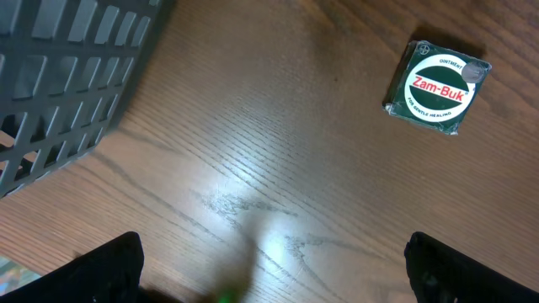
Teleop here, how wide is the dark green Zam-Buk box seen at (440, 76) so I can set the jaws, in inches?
about 2.5 in
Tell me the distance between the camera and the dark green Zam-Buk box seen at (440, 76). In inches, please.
about 8.9 in
